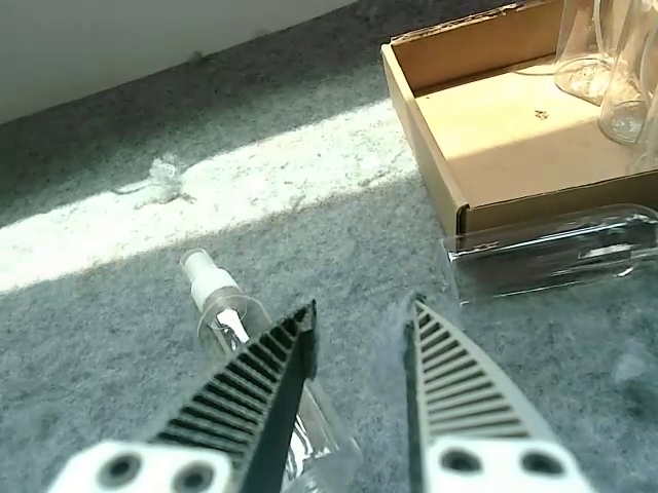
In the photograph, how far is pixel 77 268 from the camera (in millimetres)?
295

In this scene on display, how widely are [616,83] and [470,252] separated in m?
0.154

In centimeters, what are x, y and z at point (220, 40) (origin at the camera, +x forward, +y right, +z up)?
(42.1, -9.8, 18.5)

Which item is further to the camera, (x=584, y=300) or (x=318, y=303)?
(x=318, y=303)

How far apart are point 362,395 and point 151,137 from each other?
269 millimetres

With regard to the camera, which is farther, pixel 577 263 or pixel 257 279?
pixel 257 279

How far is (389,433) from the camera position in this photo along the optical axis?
0.639 feet

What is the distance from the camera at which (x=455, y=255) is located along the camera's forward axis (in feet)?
0.760

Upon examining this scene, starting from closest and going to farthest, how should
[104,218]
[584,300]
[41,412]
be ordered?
[584,300] < [41,412] < [104,218]

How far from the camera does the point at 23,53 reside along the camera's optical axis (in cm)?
39.2

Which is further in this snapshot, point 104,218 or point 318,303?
point 104,218

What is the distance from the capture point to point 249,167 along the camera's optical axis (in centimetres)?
31.9

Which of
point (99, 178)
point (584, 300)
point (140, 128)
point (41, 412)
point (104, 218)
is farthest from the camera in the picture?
point (140, 128)

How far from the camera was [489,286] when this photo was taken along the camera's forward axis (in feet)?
0.740

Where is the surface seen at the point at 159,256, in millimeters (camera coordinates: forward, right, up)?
(285, -104, -7)

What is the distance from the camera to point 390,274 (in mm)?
242

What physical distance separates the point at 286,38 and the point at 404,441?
35.4 centimetres

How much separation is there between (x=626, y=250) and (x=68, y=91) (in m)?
0.452

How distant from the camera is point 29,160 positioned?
38.3 cm

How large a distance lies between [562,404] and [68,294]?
27.2 cm

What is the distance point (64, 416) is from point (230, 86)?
0.271m

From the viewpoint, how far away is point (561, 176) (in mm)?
256

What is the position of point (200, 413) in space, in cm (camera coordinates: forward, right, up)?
(9.2, -2.5, -3.3)
